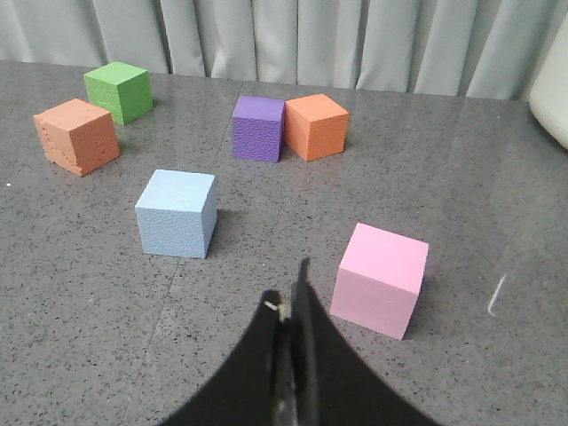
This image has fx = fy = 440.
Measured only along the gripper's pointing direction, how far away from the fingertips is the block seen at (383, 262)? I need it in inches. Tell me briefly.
Close to 8.3 in.
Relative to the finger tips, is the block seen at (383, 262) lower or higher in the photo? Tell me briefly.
The block seen at (383, 262) is higher in the photo.
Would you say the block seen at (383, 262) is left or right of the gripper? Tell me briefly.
Right, as far as I can tell.
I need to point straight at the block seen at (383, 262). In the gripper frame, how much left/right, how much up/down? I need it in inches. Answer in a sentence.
Shift 3.0 in right and 3.7 in down.
